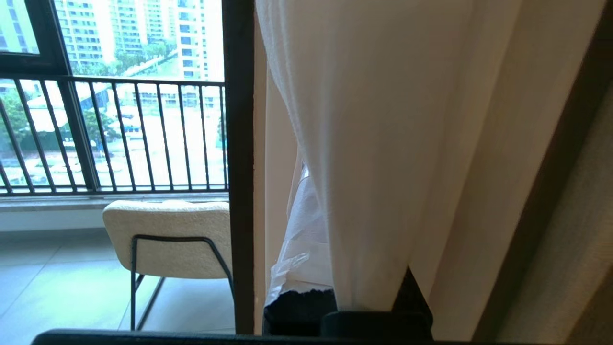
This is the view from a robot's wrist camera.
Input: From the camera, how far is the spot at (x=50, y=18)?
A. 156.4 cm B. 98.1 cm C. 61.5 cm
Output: A
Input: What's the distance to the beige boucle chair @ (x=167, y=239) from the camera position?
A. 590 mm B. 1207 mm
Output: B
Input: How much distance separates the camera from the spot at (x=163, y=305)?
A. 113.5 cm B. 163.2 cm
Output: B
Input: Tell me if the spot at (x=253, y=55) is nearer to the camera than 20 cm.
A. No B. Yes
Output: A
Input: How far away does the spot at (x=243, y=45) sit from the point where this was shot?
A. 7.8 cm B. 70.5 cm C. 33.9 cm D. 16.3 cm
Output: C
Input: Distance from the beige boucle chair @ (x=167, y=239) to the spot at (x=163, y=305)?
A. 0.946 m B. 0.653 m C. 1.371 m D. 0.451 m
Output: B
